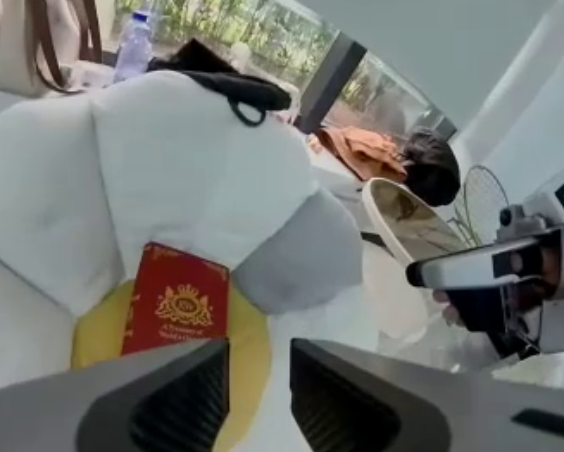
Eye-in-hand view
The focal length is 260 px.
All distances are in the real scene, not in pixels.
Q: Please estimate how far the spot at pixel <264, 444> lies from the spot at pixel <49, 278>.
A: About 46.6 cm
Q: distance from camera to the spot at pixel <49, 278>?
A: About 30.1 cm
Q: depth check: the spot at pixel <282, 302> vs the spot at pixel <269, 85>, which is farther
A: The spot at pixel <282, 302>
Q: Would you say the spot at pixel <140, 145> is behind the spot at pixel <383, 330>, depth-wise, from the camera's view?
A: No
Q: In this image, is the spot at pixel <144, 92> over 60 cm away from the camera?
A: No
